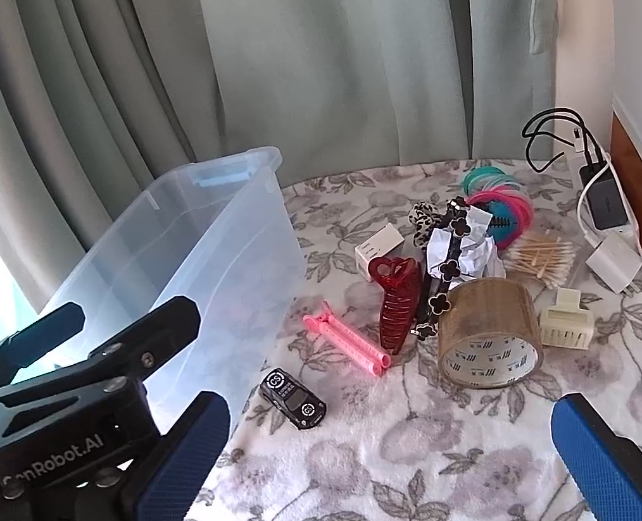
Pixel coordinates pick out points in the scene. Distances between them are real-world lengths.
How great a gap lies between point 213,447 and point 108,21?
24.58 inches

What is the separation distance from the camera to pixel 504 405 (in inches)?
10.66

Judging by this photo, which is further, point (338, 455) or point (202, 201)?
point (202, 201)

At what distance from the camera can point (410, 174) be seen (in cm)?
56.7

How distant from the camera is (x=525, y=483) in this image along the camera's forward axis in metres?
0.218

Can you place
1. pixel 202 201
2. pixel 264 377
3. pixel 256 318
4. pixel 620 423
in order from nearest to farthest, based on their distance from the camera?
pixel 620 423 → pixel 264 377 → pixel 256 318 → pixel 202 201

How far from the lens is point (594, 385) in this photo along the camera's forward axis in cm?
24.8

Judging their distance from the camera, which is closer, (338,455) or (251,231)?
(338,455)

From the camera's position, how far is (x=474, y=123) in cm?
49.1

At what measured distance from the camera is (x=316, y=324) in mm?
390

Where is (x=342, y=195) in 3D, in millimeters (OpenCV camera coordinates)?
(32, -101, 596)

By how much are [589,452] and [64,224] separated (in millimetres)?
523

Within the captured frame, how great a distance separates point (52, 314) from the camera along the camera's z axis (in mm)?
179

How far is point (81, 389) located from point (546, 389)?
1.028 ft

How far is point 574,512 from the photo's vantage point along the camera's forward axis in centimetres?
18.5

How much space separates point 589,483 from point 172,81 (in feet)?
2.194

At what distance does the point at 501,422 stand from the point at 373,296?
0.636 ft

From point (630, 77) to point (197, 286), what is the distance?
0.485 m

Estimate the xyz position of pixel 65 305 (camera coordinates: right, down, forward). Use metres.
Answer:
(-0.150, 0.023, 0.189)

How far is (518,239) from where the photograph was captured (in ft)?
1.202

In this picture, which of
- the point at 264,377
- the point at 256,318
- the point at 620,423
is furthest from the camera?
the point at 256,318

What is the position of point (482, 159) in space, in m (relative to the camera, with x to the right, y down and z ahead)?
(0.235, -0.155, 0.531)

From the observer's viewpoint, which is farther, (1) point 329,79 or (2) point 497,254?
(1) point 329,79
